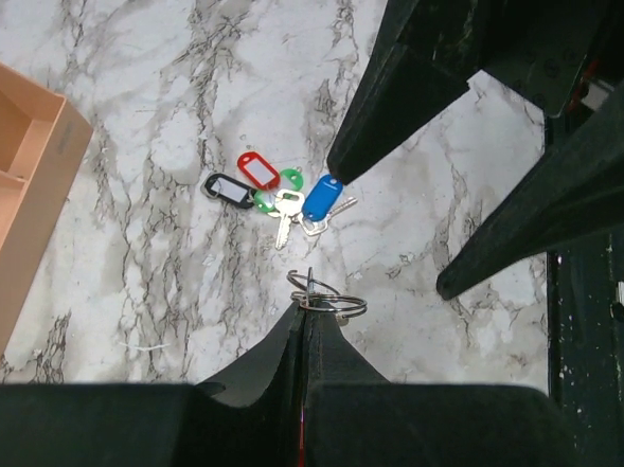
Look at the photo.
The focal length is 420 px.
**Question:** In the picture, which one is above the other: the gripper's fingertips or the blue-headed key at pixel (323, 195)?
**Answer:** the blue-headed key at pixel (323, 195)

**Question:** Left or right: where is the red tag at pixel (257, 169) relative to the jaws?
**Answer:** left

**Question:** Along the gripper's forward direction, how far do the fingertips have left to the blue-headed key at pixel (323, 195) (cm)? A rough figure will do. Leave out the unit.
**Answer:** 19

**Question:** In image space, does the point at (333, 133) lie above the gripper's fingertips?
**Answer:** yes

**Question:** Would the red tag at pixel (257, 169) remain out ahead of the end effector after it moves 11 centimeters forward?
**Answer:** yes

